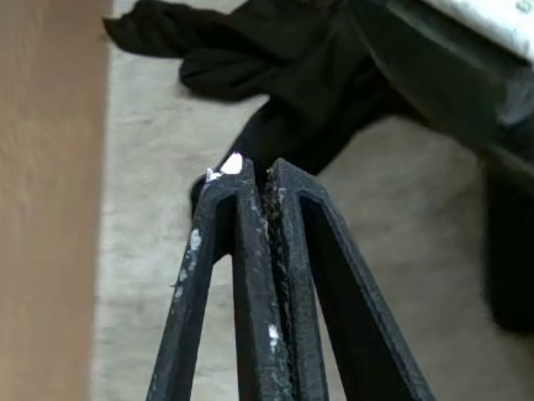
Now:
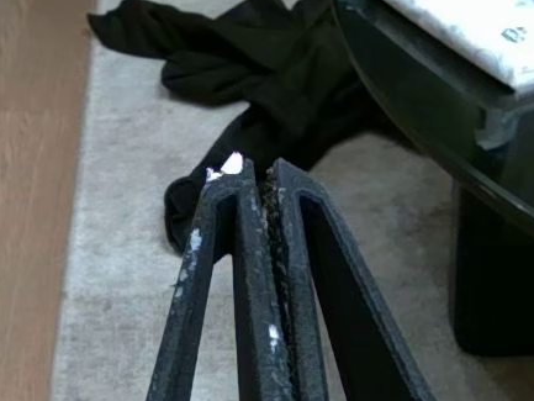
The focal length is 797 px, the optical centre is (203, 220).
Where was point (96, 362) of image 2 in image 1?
[132, 363]
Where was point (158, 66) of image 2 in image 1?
[175, 65]
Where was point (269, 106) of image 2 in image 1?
[288, 97]
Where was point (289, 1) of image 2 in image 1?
out of view
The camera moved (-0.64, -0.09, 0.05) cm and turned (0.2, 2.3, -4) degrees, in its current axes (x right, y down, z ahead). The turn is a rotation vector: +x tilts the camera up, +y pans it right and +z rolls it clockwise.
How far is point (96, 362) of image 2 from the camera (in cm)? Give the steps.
Same point in image 1: (132, 363)
Lens distortion: small
With the camera's turn undone = (132, 363) rotated by (-0.2, -2.3, 4) degrees = (90, 360)
Parallax in x = 90 - 96 = -6 px, too small to triangulate
Estimated depth ≈ 89.9 cm
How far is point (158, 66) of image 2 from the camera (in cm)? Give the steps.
Same point in image 1: (175, 65)
Lens distortion: small
With the camera's turn undone = (175, 65) rotated by (-0.2, -2.3, 4) degrees = (154, 65)
Parallax in x = 154 - 158 = -4 px, too small to triangulate
Estimated depth ≈ 139.0 cm
